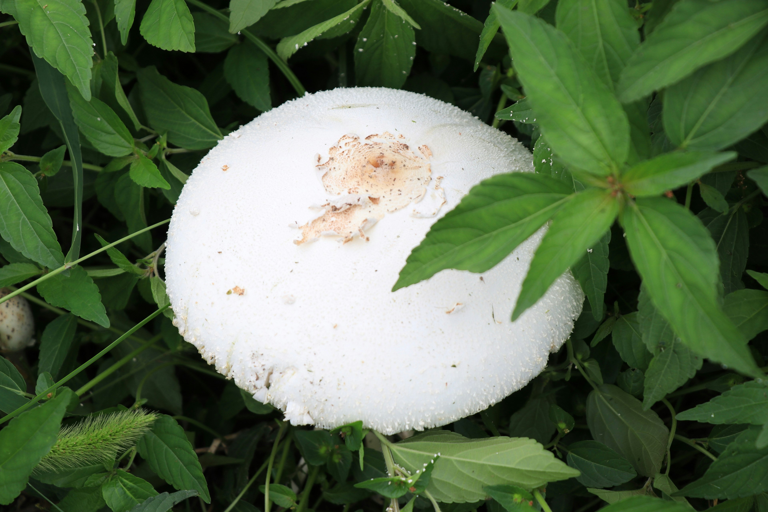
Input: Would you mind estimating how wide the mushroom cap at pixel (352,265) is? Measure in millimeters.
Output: 151 mm
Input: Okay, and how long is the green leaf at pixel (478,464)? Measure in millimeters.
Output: 82 mm
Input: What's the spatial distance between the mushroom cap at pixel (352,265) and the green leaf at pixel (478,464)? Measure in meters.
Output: 0.092 m
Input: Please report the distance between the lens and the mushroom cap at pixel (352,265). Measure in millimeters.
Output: 279 mm
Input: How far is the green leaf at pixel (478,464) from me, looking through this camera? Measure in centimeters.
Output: 29.4 cm
